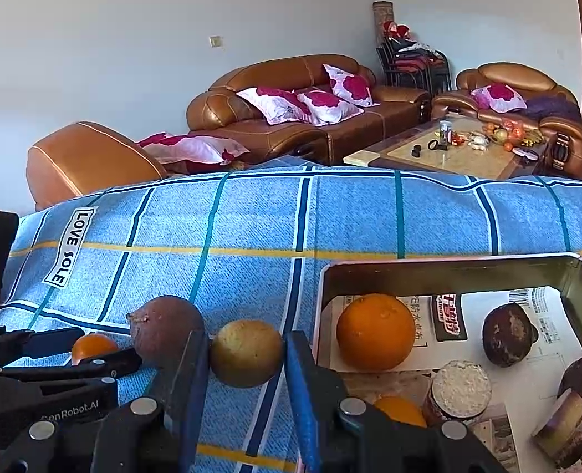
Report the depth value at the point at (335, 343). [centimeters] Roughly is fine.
20 centimeters

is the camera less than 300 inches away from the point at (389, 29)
Yes

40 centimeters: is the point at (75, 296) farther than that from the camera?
No

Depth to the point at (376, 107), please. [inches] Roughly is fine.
105 inches

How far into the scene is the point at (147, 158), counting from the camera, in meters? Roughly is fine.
0.98 meters

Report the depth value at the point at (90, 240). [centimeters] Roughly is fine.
30 centimeters

